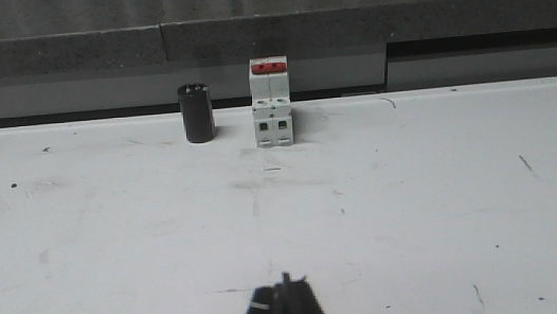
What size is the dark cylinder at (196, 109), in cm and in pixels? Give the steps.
Actual span: about 5.6 cm
Endpoints: (192, 84), (202, 143)
Apparent span = sqrt((202 - 192)^2 + (143 - 84)^2) = 60 px
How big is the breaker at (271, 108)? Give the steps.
Actual span: about 8.0 cm
Endpoints: (267, 58), (275, 145)
Apparent span = sqrt((275 - 267)^2 + (145 - 58)^2) = 87 px
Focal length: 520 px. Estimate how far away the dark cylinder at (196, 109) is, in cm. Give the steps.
Depth = focal length * actual span / apparent span = 520 * 5.6 / 60 = 48.5 cm
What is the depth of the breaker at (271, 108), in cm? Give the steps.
Depth = focal length * actual span / apparent span = 520 * 8.0 / 87 = 47.8 cm
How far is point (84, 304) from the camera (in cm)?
34.0
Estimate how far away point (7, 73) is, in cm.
53.7
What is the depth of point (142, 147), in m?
0.510
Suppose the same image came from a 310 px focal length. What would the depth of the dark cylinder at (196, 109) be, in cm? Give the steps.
Depth = focal length * actual span / apparent span = 310 * 5.6 / 60 = 28.9 cm
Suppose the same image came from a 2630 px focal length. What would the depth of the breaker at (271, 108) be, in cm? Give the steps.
Depth = focal length * actual span / apparent span = 2630 * 8.0 / 87 = 241.8 cm
